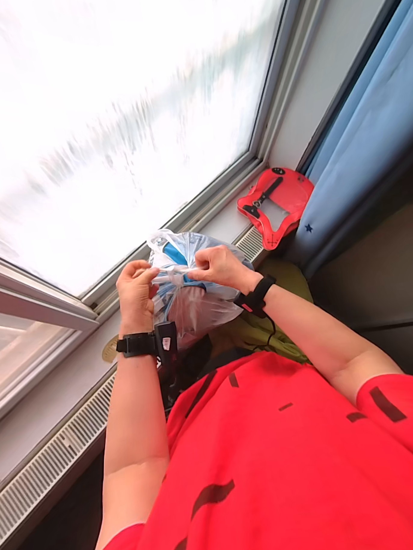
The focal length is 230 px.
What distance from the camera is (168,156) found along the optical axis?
1.955 feet

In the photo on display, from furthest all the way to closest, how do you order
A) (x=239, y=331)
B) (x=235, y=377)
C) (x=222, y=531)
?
(x=239, y=331) → (x=235, y=377) → (x=222, y=531)

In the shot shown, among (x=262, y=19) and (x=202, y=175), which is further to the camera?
(x=202, y=175)

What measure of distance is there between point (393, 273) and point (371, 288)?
189mm

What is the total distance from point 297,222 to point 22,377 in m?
1.041

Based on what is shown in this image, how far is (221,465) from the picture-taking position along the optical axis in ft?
0.698

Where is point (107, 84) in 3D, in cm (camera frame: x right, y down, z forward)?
(-16.1, -30.9, 36.9)

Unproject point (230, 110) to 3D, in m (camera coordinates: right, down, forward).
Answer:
(0.073, -0.493, 0.680)

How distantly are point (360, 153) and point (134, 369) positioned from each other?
0.677 meters

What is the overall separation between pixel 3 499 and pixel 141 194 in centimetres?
90.6

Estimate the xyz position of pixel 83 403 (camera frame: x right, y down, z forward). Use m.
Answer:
(-0.373, 0.390, 0.691)

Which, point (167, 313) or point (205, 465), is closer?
point (205, 465)

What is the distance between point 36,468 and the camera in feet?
2.117

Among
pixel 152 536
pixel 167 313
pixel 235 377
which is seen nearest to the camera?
pixel 152 536

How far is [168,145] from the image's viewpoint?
567 mm

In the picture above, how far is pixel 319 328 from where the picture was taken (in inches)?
13.95

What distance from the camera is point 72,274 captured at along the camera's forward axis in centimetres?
65.3

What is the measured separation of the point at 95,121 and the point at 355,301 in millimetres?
1714

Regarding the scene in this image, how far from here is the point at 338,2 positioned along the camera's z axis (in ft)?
1.782

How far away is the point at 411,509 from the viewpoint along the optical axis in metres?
0.146

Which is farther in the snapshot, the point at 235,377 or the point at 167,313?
the point at 167,313

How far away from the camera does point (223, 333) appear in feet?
4.008

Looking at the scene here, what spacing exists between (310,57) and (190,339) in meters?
0.855
